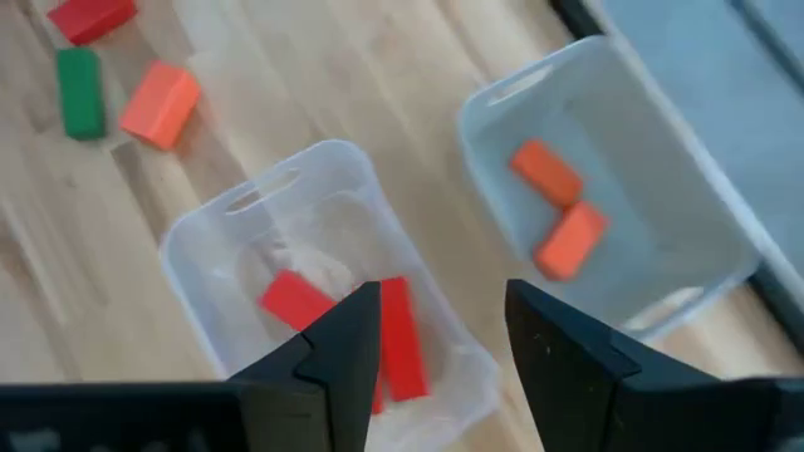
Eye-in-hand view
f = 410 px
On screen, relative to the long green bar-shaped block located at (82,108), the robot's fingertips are lower.
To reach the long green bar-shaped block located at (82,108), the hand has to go left.
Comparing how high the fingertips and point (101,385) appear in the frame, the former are higher.
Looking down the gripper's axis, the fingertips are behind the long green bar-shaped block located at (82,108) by 23.6 cm.
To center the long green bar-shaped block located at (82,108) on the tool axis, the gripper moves 27.1 cm left and 3.2 cm up.
